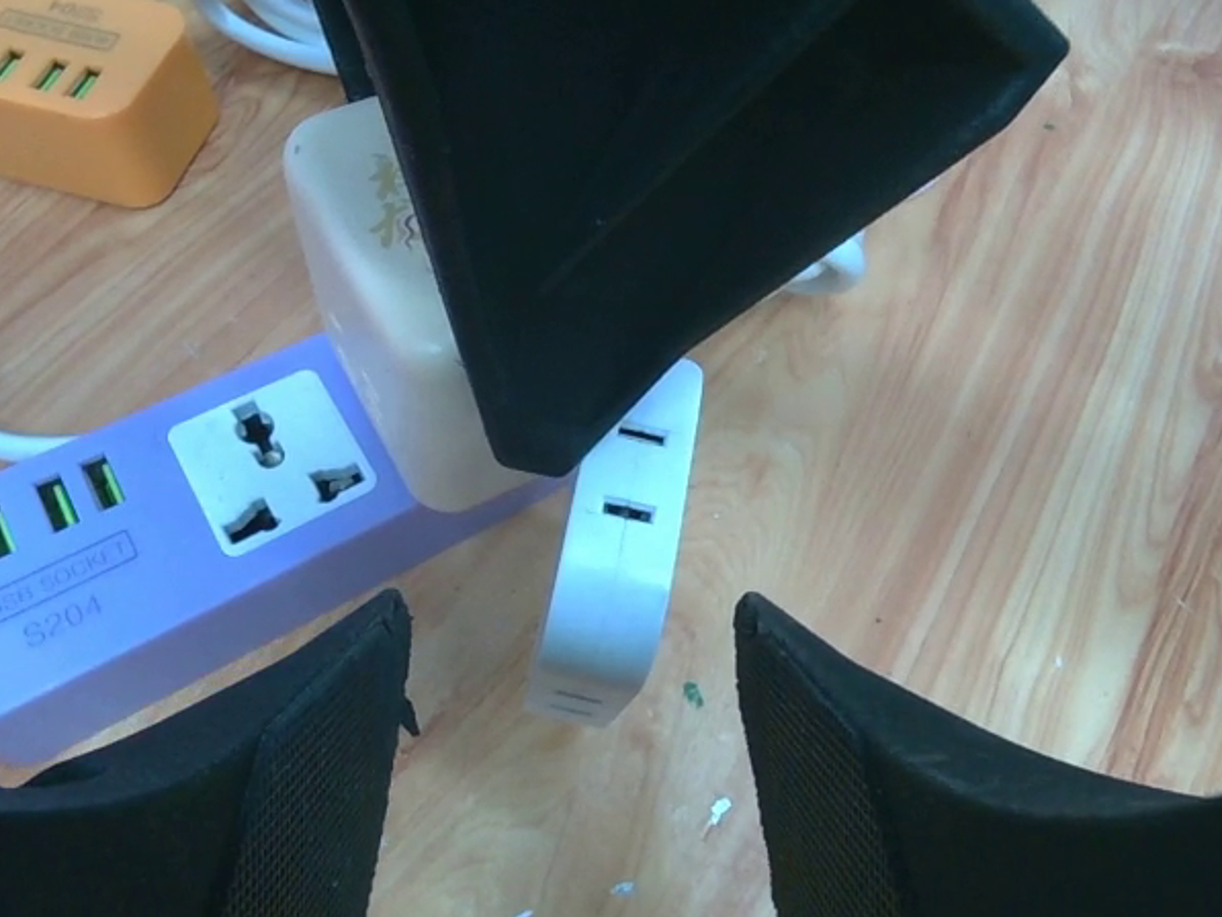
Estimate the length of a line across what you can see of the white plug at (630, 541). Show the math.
Physical size: about 1.6 cm
Opposite edges: (567, 527), (678, 552)
Size in pixels = sqrt((678 - 567)^2 + (552 - 527)^2) = 114 px
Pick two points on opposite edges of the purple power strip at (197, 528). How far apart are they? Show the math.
Physical size: about 5.6 cm
Opposite edges: (139, 412), (257, 648)
Size in pixels = sqrt((257 - 139)^2 + (648 - 412)^2) = 264 px
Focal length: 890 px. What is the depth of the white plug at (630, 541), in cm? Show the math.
Distance from the camera = focal length * physical size / size in pixels = 890 * 1.6 / 114 = 12.5 cm
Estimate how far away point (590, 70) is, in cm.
8.2
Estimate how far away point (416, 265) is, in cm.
13.5
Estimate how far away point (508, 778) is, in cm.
18.9
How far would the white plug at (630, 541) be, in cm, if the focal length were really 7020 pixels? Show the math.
Distance from the camera = focal length * physical size / size in pixels = 7020 * 1.6 / 114 = 98.5 cm
